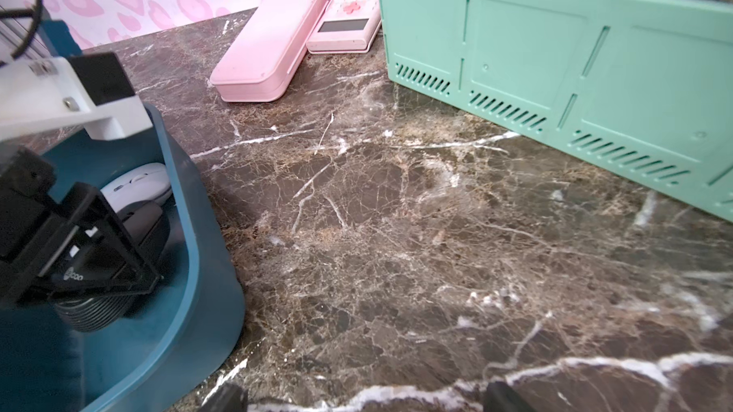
Suppose you drive the end effector forward by 40 cm. Would you still come up short of the white mouse?
nope
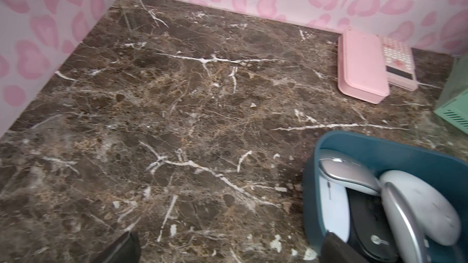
Suppose you drive the end effector forward by 5.3 cm. Would you still come up short of the white mouse near 438,217?
yep
